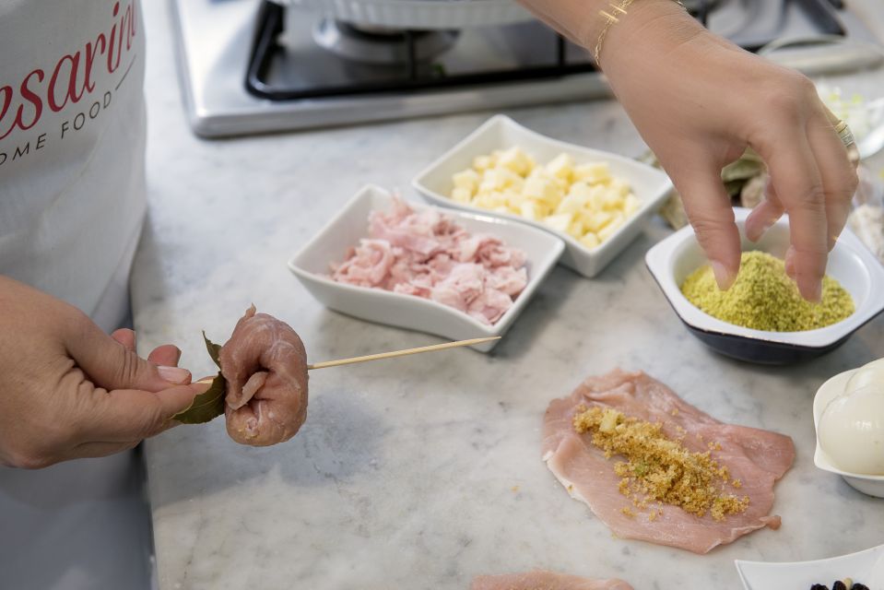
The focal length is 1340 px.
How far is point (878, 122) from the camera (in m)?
0.965
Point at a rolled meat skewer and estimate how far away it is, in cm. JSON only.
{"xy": [276, 377], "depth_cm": 71.7}
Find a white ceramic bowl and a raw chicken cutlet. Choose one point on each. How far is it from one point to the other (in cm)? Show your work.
White ceramic bowl: at (412, 304), depth: about 81.9 cm
Raw chicken cutlet: at (677, 425), depth: about 77.5 cm
Gap in the image plane: about 16.9 cm
Depth gap = 81.9 - 77.5 = 4.4 cm
Total distance = sqrt(gap in the image plane^2 + depth gap^2) = sqrt(16.9^2 + 4.4^2) = 17.5 cm
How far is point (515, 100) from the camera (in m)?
1.052
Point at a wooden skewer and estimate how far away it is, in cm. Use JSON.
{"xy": [401, 352], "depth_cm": 76.1}
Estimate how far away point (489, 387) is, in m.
0.807
